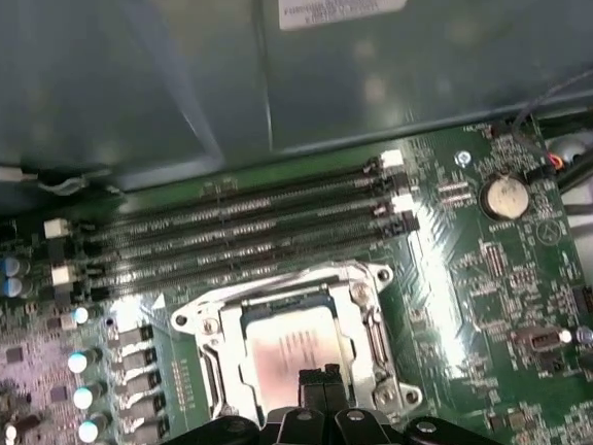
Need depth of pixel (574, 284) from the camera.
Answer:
About 0.193m.
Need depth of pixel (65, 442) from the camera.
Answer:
About 0.176m.
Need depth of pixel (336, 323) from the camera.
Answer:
About 0.181m.
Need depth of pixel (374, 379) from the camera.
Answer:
About 0.178m.
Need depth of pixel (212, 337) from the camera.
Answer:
About 0.180m.
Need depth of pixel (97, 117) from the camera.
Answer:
About 0.122m.
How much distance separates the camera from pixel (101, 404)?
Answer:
About 0.178m.
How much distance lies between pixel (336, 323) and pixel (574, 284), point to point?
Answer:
About 0.118m.
